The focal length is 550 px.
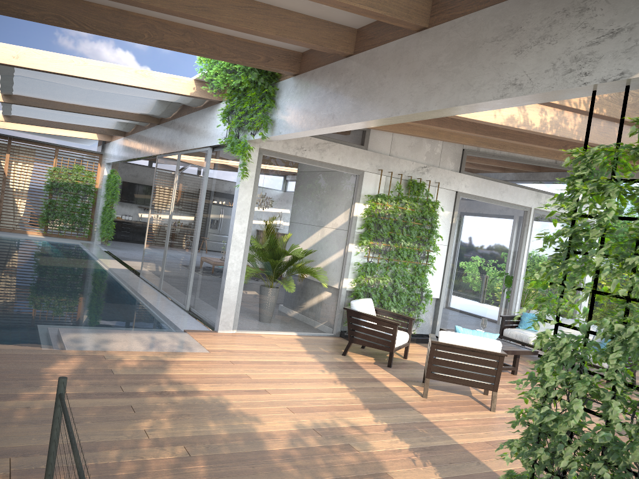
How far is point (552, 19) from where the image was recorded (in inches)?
135

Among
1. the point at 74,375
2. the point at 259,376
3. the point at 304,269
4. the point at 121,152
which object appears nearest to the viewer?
the point at 74,375

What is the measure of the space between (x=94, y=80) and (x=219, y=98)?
6.05 ft

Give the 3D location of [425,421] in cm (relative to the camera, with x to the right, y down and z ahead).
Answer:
(100, 173, 524)

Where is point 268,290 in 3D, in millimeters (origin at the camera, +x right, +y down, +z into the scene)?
(-748, 757, 8134)

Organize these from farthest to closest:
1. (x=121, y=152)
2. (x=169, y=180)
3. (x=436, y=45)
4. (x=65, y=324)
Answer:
(x=121, y=152) > (x=169, y=180) > (x=65, y=324) > (x=436, y=45)

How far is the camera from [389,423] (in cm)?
504

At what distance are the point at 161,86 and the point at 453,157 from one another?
4964 millimetres

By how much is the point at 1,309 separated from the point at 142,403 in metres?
4.16

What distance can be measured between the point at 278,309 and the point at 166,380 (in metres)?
3.07

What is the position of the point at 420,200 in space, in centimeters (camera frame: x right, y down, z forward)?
(167, -65, 916)

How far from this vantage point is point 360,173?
28.5 feet

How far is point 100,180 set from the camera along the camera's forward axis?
1910 centimetres

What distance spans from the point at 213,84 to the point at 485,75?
490 cm

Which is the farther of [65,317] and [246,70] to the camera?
[65,317]

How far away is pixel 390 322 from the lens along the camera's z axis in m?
7.20

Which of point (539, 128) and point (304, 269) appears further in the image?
point (304, 269)

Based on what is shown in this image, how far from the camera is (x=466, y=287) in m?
10.1

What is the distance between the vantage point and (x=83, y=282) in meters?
10.8

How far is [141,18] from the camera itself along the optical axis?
5.60 m

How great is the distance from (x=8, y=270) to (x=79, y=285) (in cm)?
164

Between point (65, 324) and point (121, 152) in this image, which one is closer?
point (65, 324)

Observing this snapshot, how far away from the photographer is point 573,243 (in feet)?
10.4
